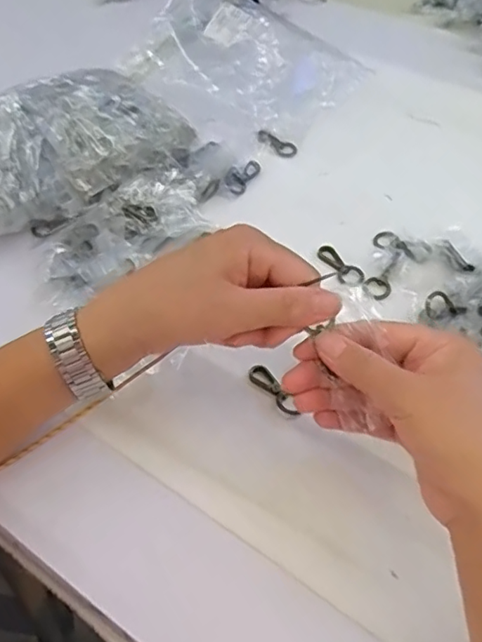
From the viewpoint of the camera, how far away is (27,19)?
1202 mm

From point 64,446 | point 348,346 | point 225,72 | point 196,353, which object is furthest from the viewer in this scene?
point 225,72

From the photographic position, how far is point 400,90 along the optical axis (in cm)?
66.7

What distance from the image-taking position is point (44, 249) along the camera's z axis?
49.1 centimetres

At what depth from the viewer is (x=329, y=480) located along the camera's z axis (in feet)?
1.297

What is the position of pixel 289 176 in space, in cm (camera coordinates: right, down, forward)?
(4.8, -14.9, 58.0)

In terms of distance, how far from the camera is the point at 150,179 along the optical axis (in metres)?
0.524

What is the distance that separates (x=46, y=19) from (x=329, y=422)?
49.06 inches

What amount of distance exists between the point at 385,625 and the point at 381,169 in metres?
0.424

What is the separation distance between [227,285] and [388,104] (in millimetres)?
419

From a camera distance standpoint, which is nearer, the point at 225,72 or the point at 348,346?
the point at 348,346

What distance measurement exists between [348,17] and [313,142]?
0.918 feet

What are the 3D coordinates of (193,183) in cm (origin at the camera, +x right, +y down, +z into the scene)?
(-4.6, -13.1, 52.5)

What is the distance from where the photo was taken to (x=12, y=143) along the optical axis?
0.480 meters

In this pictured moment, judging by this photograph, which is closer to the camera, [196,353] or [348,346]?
[348,346]

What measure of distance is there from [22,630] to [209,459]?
0.262 meters

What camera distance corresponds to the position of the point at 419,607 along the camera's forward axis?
33.6 centimetres

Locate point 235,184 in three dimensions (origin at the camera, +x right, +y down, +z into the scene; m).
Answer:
(-0.007, -0.136, 0.556)

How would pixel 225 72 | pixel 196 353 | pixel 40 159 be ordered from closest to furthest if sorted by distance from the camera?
pixel 196 353, pixel 40 159, pixel 225 72

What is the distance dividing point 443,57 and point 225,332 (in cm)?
56.4

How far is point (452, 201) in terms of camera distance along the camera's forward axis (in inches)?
21.95

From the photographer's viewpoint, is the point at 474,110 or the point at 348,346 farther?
the point at 474,110

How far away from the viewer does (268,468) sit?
15.84 inches
